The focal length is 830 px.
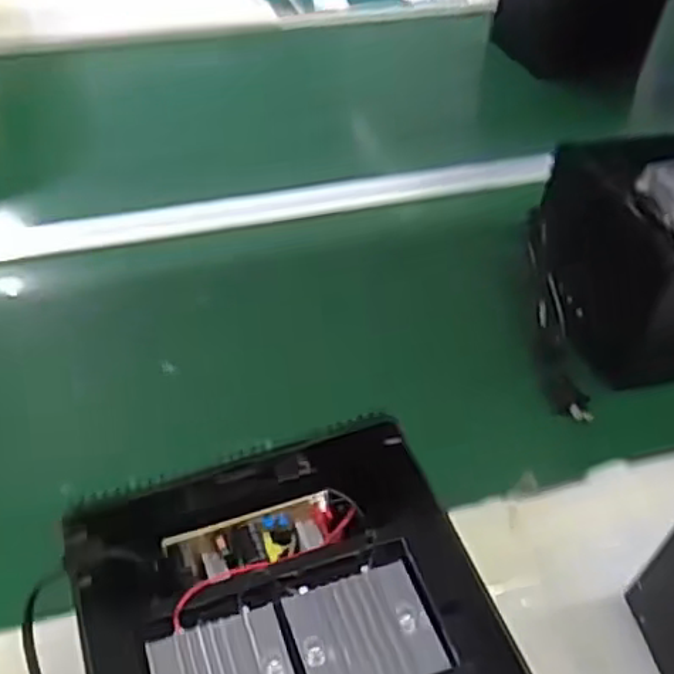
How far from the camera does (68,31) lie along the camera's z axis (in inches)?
47.70

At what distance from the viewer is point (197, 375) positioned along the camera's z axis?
0.764 m

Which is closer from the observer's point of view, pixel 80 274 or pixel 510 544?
pixel 510 544

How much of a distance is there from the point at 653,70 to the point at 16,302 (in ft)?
4.587

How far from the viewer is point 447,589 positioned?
16.84 inches

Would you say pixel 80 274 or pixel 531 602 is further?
pixel 80 274

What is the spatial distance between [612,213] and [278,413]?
1.101 ft

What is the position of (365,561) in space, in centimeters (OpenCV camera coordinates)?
(1.5, 12.5, 44.3)

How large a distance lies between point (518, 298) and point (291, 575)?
408 millimetres

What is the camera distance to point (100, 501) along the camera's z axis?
17.02 inches

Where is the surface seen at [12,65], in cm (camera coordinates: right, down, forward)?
(-58.4, -47.4, 153.6)

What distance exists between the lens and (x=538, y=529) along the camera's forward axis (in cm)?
60.6

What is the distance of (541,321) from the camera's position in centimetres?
74.8

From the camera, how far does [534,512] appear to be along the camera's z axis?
0.613 metres

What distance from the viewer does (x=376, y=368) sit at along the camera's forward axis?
30.38 inches

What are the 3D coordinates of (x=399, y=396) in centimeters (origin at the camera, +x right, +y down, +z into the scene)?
(5.7, 5.9, 76.4)

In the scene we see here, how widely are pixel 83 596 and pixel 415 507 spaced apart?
0.180m

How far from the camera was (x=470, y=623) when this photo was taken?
42.0cm

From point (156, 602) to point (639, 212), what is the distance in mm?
492

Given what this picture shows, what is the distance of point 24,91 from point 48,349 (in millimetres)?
1015
